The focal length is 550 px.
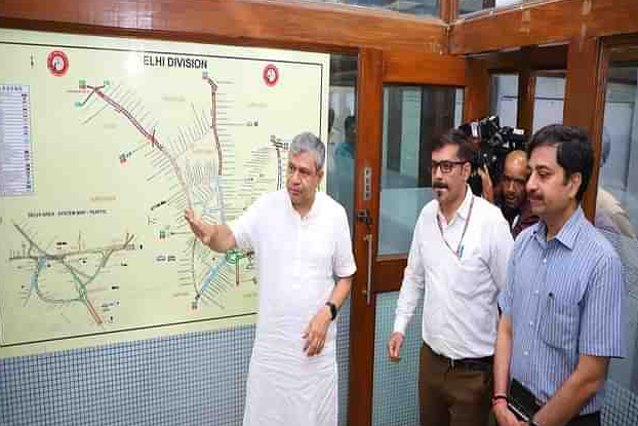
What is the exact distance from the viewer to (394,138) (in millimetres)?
2651

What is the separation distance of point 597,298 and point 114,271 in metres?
1.70

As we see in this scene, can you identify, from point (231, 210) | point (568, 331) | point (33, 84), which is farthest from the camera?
point (231, 210)

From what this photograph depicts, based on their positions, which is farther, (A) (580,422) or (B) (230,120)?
(B) (230,120)

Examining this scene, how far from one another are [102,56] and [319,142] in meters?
0.88

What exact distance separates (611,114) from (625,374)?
994 mm

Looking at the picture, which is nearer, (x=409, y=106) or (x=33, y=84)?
(x=33, y=84)

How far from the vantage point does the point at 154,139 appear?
2162 mm

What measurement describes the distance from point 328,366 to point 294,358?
0.16m

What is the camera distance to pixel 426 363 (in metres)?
2.16

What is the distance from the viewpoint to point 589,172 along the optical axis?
4.91 ft

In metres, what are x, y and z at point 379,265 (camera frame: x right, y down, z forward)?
(0.29, 0.25, 2.62)

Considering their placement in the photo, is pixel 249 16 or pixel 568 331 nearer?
pixel 568 331

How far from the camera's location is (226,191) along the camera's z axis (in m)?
2.32

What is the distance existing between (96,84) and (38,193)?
1.50 ft

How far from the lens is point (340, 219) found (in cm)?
212

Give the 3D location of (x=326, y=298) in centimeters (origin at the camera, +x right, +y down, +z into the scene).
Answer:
(3, 32, 207)

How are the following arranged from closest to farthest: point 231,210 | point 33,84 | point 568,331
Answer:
point 568,331, point 33,84, point 231,210

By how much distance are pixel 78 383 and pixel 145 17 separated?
4.74 feet

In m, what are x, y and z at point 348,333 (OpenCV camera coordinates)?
(0.14, 0.59, 2.67)

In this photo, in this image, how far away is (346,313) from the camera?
2.65 meters

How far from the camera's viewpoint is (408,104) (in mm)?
2655

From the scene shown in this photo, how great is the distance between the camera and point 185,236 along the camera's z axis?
227 centimetres
